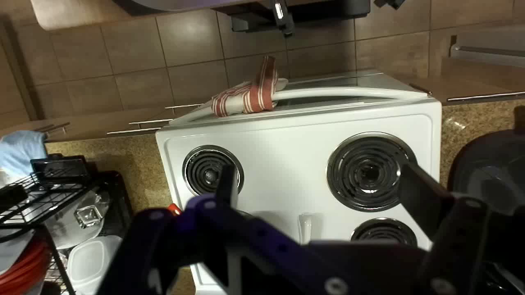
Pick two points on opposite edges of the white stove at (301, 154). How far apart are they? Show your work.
Real size ≈ 74.7 cm
Endpoints: (159, 146), (439, 162)
Size in the image = sqrt((439 - 159)^2 + (162 - 146)^2) = 280 px
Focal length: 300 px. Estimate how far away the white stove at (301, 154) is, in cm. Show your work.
Distance = focal length * real size / size in the image = 300 * 74.7 / 280 = 80.0 cm
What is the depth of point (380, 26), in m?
1.47
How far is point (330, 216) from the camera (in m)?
0.86
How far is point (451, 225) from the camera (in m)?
0.10
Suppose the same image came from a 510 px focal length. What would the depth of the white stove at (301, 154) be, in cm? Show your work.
Distance = focal length * real size / size in the image = 510 * 74.7 / 280 = 136.1 cm
